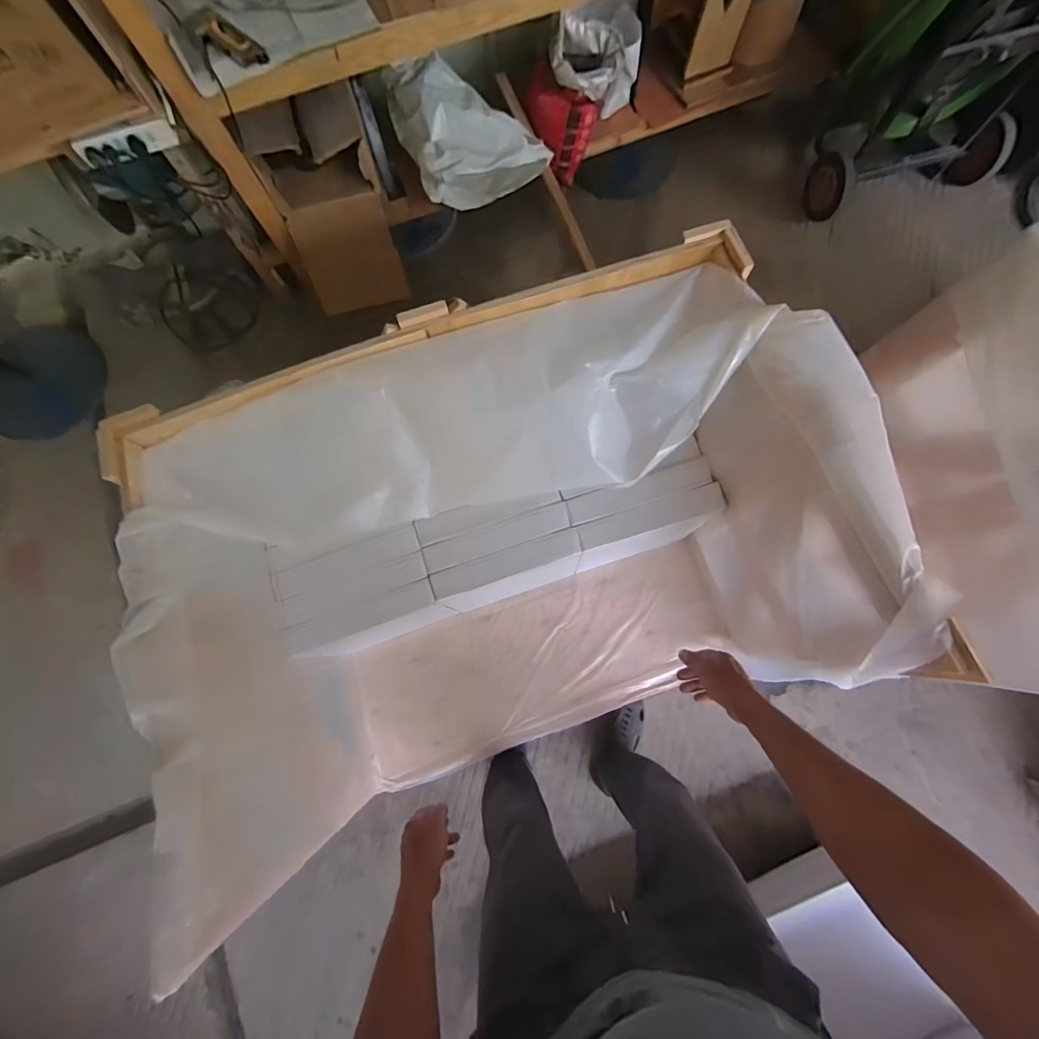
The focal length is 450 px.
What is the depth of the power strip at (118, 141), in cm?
98.2
